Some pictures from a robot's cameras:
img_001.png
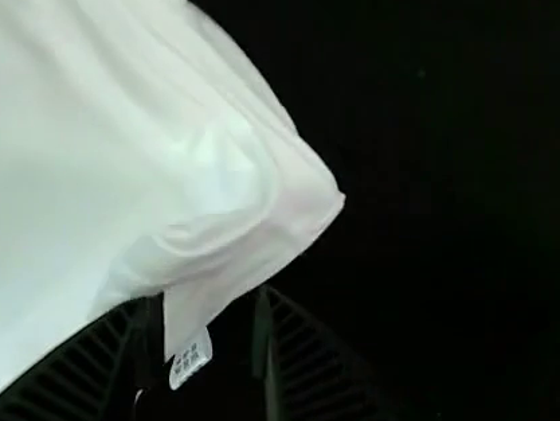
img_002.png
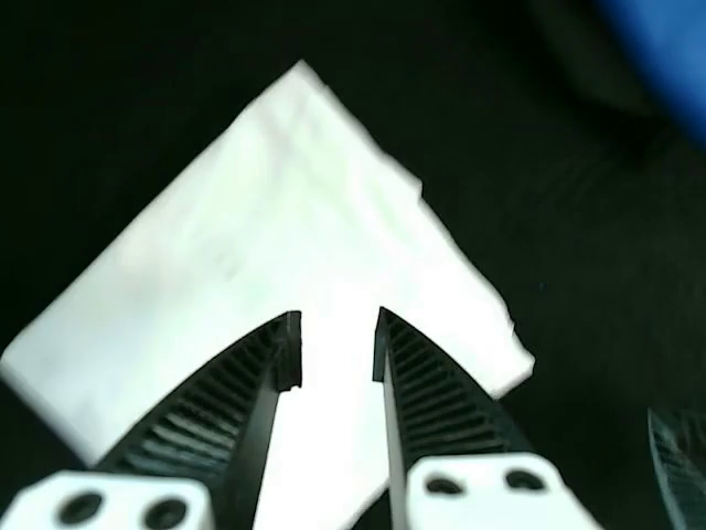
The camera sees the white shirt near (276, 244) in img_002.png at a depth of 25 centimeters.
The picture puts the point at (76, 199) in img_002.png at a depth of 26 centimeters.
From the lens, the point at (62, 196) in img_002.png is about 26 centimeters away.
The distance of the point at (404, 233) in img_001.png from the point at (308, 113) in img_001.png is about 5 centimeters.
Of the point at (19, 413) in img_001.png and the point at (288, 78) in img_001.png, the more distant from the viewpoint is the point at (288, 78) in img_001.png.
